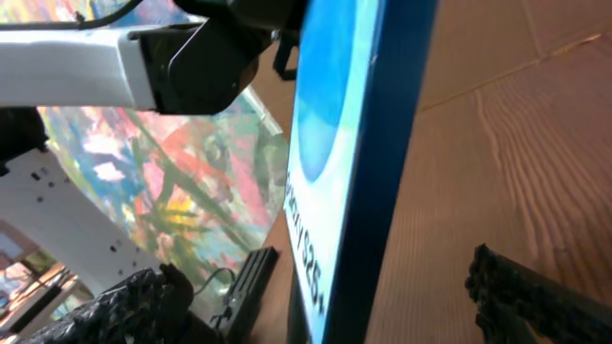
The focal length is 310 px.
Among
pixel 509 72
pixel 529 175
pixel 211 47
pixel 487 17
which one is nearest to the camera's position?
pixel 211 47

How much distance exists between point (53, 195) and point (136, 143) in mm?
856

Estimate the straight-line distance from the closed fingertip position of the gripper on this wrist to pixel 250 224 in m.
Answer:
1.086

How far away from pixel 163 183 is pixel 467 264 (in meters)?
1.096

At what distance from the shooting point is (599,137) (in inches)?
14.93

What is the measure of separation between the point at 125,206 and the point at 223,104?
1.337 m

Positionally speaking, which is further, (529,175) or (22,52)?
(529,175)

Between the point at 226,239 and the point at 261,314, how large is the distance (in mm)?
806

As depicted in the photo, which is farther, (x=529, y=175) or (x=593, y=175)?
(x=529, y=175)

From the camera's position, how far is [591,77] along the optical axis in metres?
0.472

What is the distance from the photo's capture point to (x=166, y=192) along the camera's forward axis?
119.4cm

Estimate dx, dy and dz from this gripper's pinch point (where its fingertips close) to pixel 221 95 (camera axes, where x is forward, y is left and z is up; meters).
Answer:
(0.113, 0.055, 0.086)

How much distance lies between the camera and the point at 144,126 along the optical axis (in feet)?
3.401

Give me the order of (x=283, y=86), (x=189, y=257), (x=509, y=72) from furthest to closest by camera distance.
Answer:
(x=189, y=257) > (x=283, y=86) > (x=509, y=72)

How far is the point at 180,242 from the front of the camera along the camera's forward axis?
135.6 centimetres

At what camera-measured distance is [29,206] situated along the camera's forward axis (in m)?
0.292

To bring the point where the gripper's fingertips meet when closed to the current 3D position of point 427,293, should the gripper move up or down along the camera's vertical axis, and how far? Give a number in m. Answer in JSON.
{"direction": "down", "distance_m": 0.103}

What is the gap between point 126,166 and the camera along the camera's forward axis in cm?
117.8

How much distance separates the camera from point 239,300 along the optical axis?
0.492 meters

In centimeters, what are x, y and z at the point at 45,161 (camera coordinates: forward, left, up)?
(31.9, 26.7, 0.9)

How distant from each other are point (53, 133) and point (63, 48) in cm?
127.4

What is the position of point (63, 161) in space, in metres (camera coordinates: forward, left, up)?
(1.278, 0.996, 0.036)

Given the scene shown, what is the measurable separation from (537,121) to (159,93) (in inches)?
20.40

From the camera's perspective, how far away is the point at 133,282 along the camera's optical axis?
8.4 cm

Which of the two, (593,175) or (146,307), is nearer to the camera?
(146,307)

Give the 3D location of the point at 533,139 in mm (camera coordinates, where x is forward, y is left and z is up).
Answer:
(438, -328, 44)

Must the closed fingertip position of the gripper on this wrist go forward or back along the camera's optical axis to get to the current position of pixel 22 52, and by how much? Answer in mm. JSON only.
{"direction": "forward", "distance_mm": 114}
